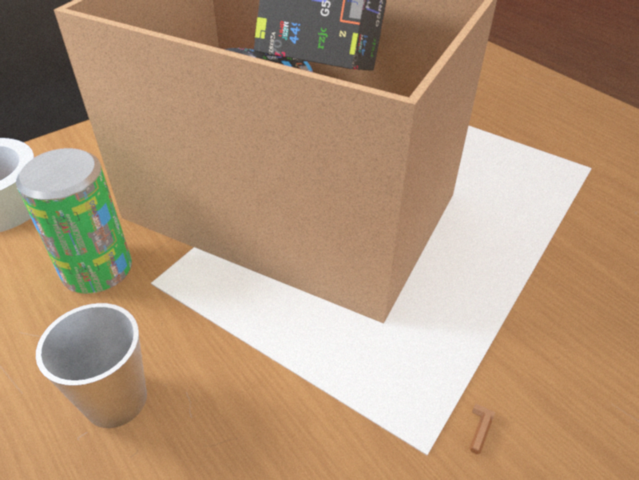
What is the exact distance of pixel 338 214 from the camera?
1.433ft

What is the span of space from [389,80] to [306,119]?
205 millimetres

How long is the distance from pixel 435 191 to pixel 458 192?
124mm

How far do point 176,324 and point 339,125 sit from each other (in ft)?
0.782

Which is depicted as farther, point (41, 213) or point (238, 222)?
point (238, 222)

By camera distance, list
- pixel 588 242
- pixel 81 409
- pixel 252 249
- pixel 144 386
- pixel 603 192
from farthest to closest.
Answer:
pixel 603 192
pixel 588 242
pixel 252 249
pixel 144 386
pixel 81 409

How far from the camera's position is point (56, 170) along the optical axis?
457 mm

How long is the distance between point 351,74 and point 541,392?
1.156ft

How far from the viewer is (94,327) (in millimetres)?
423

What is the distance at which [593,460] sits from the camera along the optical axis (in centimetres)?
41.3

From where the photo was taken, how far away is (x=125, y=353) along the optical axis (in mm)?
440

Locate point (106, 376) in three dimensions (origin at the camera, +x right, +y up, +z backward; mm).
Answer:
(-141, -90, -371)

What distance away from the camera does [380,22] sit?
0.487 meters

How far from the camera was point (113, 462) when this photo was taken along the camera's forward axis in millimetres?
409

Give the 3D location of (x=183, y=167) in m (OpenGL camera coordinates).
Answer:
(-0.119, 0.063, -0.491)

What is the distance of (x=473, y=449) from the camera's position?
0.413m

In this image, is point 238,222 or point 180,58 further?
point 238,222
